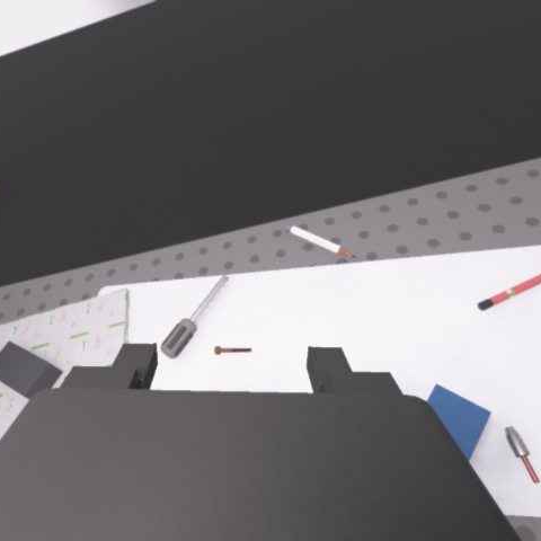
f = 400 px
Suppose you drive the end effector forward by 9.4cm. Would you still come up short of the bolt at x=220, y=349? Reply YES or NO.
YES

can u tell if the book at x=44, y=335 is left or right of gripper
left

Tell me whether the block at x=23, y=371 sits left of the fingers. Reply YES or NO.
YES

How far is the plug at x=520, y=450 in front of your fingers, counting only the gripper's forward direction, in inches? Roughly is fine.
3in

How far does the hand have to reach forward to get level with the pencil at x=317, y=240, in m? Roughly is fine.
0.30m

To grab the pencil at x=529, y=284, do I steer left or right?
right

